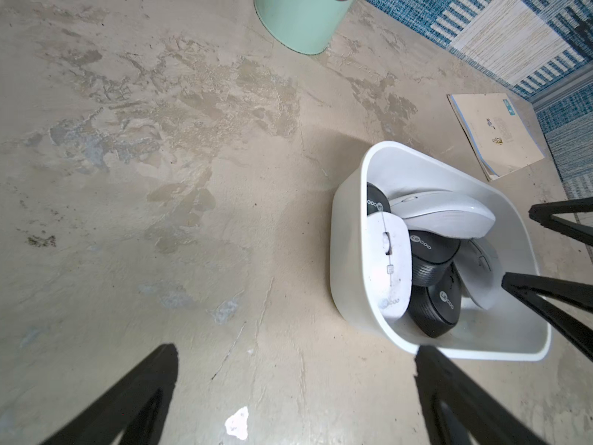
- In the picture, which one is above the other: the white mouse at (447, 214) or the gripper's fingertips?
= the white mouse at (447, 214)
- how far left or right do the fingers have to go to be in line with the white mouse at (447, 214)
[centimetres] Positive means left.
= -13.9
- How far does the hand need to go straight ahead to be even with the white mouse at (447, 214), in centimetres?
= 14.6
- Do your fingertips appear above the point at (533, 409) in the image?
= yes
